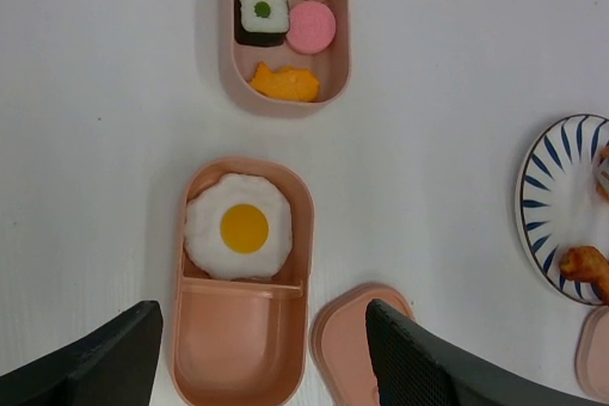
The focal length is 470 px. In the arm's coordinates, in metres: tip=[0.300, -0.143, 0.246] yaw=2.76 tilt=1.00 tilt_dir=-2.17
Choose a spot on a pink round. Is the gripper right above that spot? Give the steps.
Pink round: pixel (313, 20)
Spot straight below the gripper: (174, 303)
Error right in the picture ≈ 0.110 m
Error up in the picture ≈ 0.234 m
Picture right, in the arm's axes = (cos(yaw), sin(yaw)) = (cos(2.76), sin(2.76)) = (-0.928, 0.372)
Picture up, in the arm's axes = (-sin(yaw), cos(yaw)) = (-0.372, -0.928)
Move = error right × picture right + error up × picture up = 0.110 × (-0.928, 0.372) + 0.234 × (-0.372, -0.928) = (-0.189, -0.176) m
New position = tip + move = (0.300, -0.143) + (-0.189, -0.176) = (0.111, -0.319) m
Length of the move = √((-0.189)² + (-0.176)²) = 0.258 m
Lined up (within 0.02 m)? 0.258 ≥ 0.02, so no
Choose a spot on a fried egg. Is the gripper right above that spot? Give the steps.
Fried egg: pixel (239, 232)
Spot straight below the gripper: (174, 303)
Error right in the picture ≈ 0.051 m
Error up in the picture ≈ 0.055 m
Picture right, in the arm's axes = (cos(yaw), sin(yaw)) = (cos(2.76), sin(2.76)) = (-0.928, 0.372)
Picture up, in the arm's axes = (-sin(yaw), cos(yaw)) = (-0.372, -0.928)
Move = error right × picture right + error up × picture up = 0.051 × (-0.928, 0.372) + 0.055 × (-0.372, -0.928) = (-0.068, -0.032) m
New position = tip + move = (0.300, -0.143) + (-0.068, -0.032) = (0.232, -0.175) m
Length of the move = √((-0.068)² + (-0.032)²) = 0.075 m
Lined up (within 0.02 m)? 0.075 ≥ 0.02, so no
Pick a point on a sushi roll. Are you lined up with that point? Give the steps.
Sushi roll: pixel (263, 23)
Spot straight below the gripper: (174, 303)
Error right in the picture ≈ 0.065 m
Error up in the picture ≈ 0.221 m
Picture right, in the arm's axes = (cos(yaw), sin(yaw)) = (cos(2.76), sin(2.76)) = (-0.928, 0.372)
Picture up, in the arm's axes = (-sin(yaw), cos(yaw)) = (-0.372, -0.928)
Move = error right × picture right + error up × picture up = 0.065 × (-0.928, 0.372) + 0.221 × (-0.372, -0.928) = (-0.143, -0.181) m
New position = tip + move = (0.300, -0.143) + (-0.143, -0.181) = (0.157, -0.324) m
Length of the move = √((-0.143)² + (-0.181)²) = 0.231 m
Lined up (within 0.02 m)? 0.231 ≥ 0.02, so no
